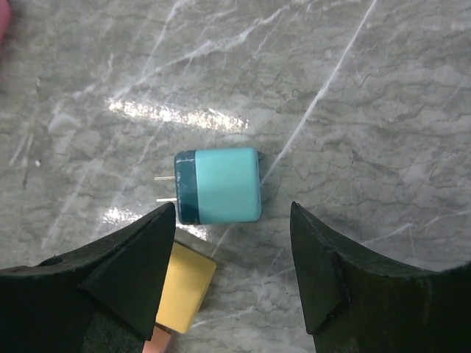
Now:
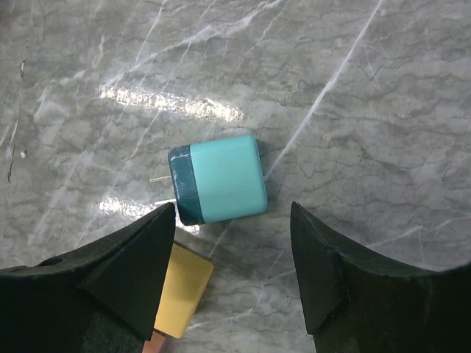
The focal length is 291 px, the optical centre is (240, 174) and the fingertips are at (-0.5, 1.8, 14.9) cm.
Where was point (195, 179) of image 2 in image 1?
[196, 183]
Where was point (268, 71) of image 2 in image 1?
[264, 81]
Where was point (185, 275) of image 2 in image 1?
[190, 274]
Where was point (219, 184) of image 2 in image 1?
[220, 189]
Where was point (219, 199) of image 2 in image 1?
[219, 203]
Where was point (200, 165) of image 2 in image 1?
[202, 170]
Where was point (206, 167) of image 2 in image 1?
[208, 173]
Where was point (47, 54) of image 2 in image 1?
[61, 71]
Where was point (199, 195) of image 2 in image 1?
[198, 198]
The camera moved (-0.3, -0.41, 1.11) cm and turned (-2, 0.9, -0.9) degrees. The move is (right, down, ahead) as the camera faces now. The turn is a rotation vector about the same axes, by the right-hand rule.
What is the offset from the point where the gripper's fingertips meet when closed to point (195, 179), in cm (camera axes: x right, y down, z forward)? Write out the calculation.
In image 1: (196, 183)
Lens distortion: small
Without the rotation = (196, 183) rotated by (2, -0.9, 0.9) degrees = (191, 172)
Parallax in y = 172 − 179 = -7 px, too small to triangulate
Estimated depth ≈ 14.3 cm
Right of the camera = (x − centre x) × depth / focal length = (195 − 240) × 14.3 / 291 = -2.2 cm
Down from the camera = (y − centre y) × depth / focal length = (179 − 174) × 14.3 / 291 = 0.2 cm
Offset = (right, down, depth) − fingertips = (-2.2, 0.2, 14.3) − (-0.5, 1.8, 14.9) = (-1.7, -1.6, -0.6) cm
Between the fingers? maybe
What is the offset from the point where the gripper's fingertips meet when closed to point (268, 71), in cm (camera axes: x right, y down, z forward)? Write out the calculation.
In image 1: (264, 81)
Lens distortion: small
Without the rotation = (264, 81) rotated by (2, -0.9, 0.9) degrees = (261, 70)
Parallax in x = 261 − 268 = -7 px, too small to triangulate
Estimated depth ≈ 16.2 cm
Right of the camera = (x − centre x) × depth / focal length = (268 − 240) × 16.2 / 291 = 1.6 cm
Down from the camera = (y − centre y) × depth / focal length = (71 − 174) × 16.2 / 291 = -5.7 cm
Offset = (right, down, depth) − fingertips = (1.6, -5.7, 16.2) − (-0.5, 1.8, 14.9) = (2.1, -7.5, 1.3) cm
Between the fingers? no
